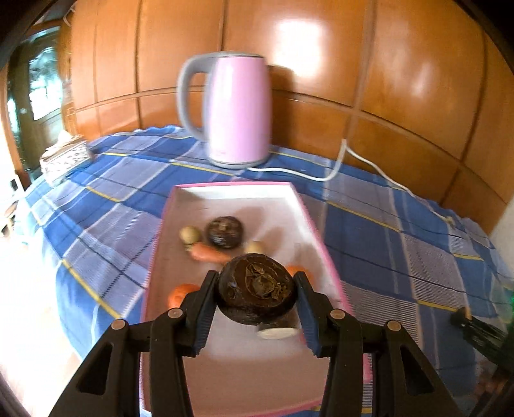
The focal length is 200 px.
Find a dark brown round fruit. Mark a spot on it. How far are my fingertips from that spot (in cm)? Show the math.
Where the fingertips would meet: pixel (254, 274), depth ≈ 13.1 cm
Dark brown round fruit: pixel (256, 290), depth ≈ 9.6 cm
Forward = object depth - fingertip depth = 9.6 - 13.1 = -3.5 cm
Right of the fingertips ≈ 0.1 cm
Down from the fingertips ≈ -0.1 cm
Total distance = √(forward² + right² + down²) = √((-3.5)² + 0.1² + (-0.1)²) = 3.5 cm
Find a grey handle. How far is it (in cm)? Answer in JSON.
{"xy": [199, 63], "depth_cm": 25.1}
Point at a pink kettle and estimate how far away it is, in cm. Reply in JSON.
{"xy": [236, 107], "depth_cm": 31.1}
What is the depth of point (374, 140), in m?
0.415
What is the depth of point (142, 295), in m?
0.177
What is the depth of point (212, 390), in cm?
11.8
